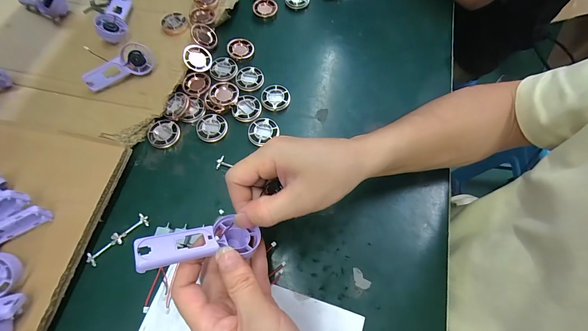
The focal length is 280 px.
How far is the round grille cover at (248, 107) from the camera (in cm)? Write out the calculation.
Edges: (231, 108), (262, 108)
True size ≈ 4.1 cm
Size in the image = 262 - 231 = 31 px
Distance = focal length * true size / size in the image = 280 * 4.1 / 31 = 37.0 cm
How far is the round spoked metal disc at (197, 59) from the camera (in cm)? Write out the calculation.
Edges: (182, 58), (212, 58)
True size ≈ 4.3 cm
Size in the image = 212 - 182 = 30 px
Distance = focal length * true size / size in the image = 280 * 4.3 / 30 = 40.1 cm
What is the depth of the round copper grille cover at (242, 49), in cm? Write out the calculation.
Edges: (226, 48), (254, 48)
True size ≈ 4.1 cm
Size in the image = 254 - 226 = 28 px
Distance = focal length * true size / size in the image = 280 * 4.1 / 28 = 41.0 cm
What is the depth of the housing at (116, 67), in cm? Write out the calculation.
Edges: (82, 78), (152, 53)
True size ≈ 10.1 cm
Size in the image = sqrt((152 - 82)^2 + (78 - 53)^2) = 74 px
Distance = focal length * true size / size in the image = 280 * 10.1 / 74 = 38.2 cm
